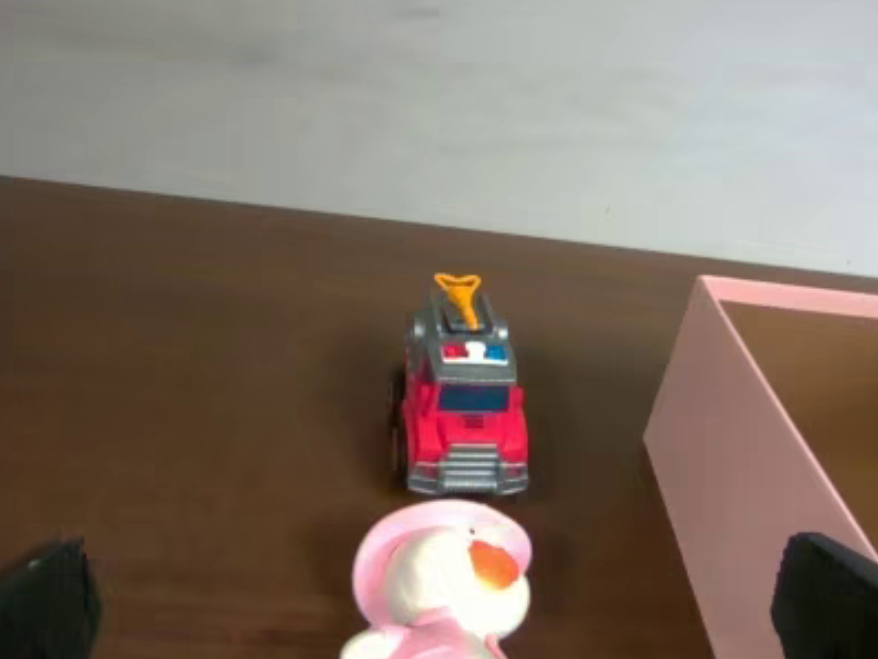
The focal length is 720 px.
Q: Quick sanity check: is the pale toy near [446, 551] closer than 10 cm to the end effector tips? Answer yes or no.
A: No
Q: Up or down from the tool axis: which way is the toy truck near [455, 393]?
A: Down
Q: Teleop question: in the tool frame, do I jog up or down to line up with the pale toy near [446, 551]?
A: Down
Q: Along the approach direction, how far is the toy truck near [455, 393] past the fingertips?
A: 197 mm
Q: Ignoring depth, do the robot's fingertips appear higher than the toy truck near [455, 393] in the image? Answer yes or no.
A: No
